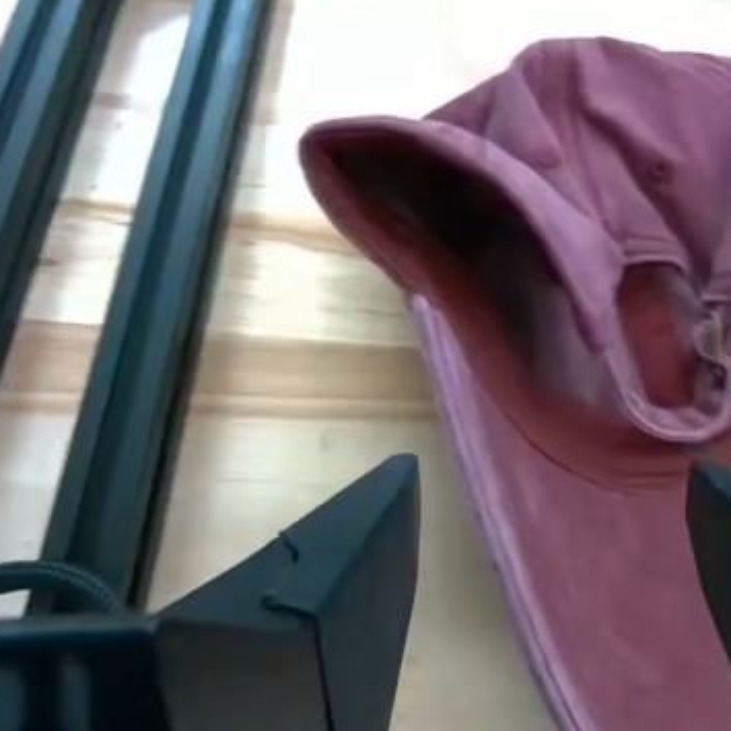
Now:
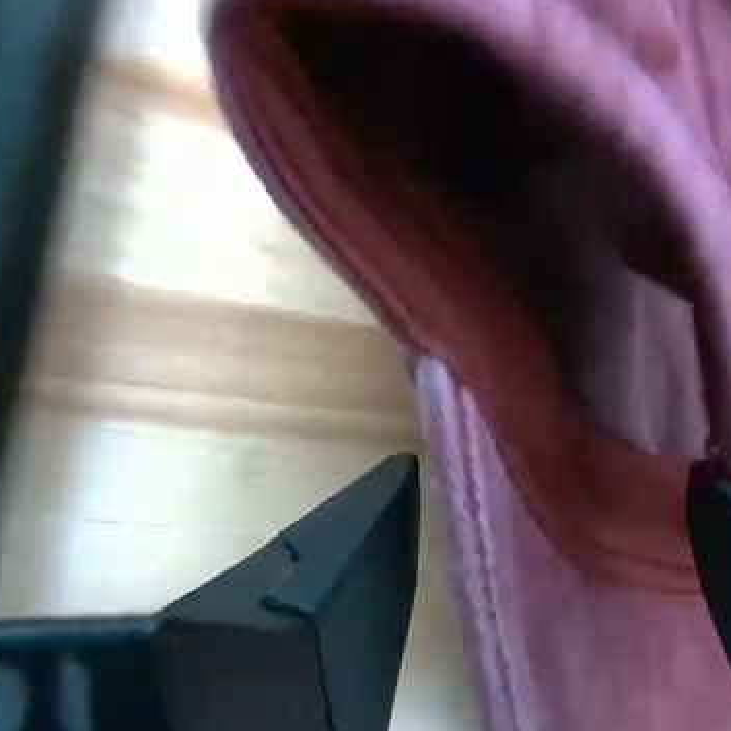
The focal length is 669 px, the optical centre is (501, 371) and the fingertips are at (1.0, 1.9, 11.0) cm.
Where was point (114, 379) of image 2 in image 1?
[241, 393]
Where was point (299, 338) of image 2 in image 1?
[355, 359]
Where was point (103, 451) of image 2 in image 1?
[236, 437]
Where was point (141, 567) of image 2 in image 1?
[256, 508]
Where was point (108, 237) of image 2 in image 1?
[235, 312]
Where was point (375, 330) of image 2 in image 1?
[403, 347]
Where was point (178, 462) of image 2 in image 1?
[281, 440]
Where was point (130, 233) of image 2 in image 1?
[248, 308]
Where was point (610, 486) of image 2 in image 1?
[566, 428]
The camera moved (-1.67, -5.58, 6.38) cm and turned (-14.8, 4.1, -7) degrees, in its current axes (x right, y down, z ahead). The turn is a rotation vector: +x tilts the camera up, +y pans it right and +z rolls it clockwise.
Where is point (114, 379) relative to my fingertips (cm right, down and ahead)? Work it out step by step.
Match in image 1: (241, 393)
Lens distortion: small
Corrected for the turn = (241, 393) rotated by (14.8, -4.1, 7) degrees = (185, 178)
Disparity in y = 178 - 379 = -201 px
Pixels from centre = 178 - 371 = -193 px
Depth = (focal length × move down - pixels from centre × move ahead) / disparity = (669 × (-5.58) - (-193) × 6.38) / (-201) = (-3733.02 - (-1231.34)) / (-201) = -2501.68 / (-201) = 12.4 cm
Right of the camera = (x - centre x) × depth / focal length = (114 - 501) × 12.4 / 669 = -7.2 cm
Down from the camera = (y - centre y) × depth / focal length = (379 - 371) × 12.4 / 669 = 0.1 cm
From the fingertips = (right, down, depth) - fingertips = (-7.2, 0.1, 12.4) - (1.0, 1.9, 11.0) = (-8.2, -1.8, 1.4) cm
Would closing now pinch that exact spot? no
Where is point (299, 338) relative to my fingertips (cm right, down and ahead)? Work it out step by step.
Match in image 1: (355, 359)
Lens distortion: small
Corrected for the turn = (355, 359) rotated by (14.8, -4.1, 7) degrees = (310, 157)
Disparity in y = 157 - 338 = -181 px
Pixels from centre = 157 - 371 = -214 px
Depth = (focal length × move down - pixels from centre × move ahead) / disparity = (669 × (-5.58) - (-214) × 6.38) / (-181) = (-3733.02 - (-1365.32)) / (-181) = -2367.7 / (-181) = 13.1 cm
Right of the camera = (x - centre x) × depth / focal length = (299 - 501) × 13.1 / 669 = -4.0 cm
Down from the camera = (y - centre y) × depth / focal length = (338 - 371) × 13.1 / 669 = -0.6 cm
From the fingertips = (right, down, depth) - fingertips = (-4.0, -0.6, 13.1) - (1.0, 1.9, 11.0) = (-5.0, -2.5, 2.1) cm
Would closing now pinch that exact spot? no
